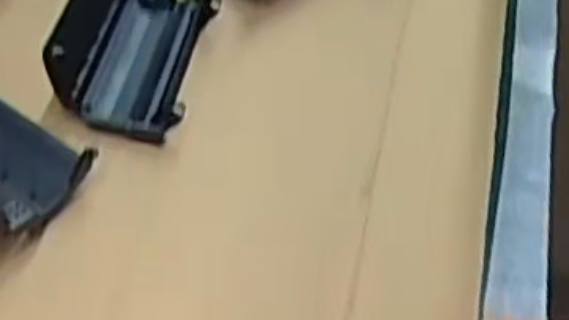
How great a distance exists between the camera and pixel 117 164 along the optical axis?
0.311m

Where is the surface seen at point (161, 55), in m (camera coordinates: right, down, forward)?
(-0.043, -0.036, 0.346)

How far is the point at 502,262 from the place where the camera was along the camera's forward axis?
314 mm

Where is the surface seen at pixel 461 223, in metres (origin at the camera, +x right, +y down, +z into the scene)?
(0.055, 0.020, 0.327)

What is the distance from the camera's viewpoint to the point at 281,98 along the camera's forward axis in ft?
1.157

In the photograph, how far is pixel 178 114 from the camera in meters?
0.314

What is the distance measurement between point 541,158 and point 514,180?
0.56 inches

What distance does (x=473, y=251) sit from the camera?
1.044ft

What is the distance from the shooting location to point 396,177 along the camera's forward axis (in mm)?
343

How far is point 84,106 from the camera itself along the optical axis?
1.042 ft

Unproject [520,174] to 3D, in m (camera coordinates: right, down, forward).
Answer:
(0.076, 0.005, 0.339)

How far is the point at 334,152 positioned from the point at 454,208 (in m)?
0.043

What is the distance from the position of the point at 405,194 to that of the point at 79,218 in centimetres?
10.8

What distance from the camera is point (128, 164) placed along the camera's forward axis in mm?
313

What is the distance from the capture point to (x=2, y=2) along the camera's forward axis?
1.199ft

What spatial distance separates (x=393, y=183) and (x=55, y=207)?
11.5 cm
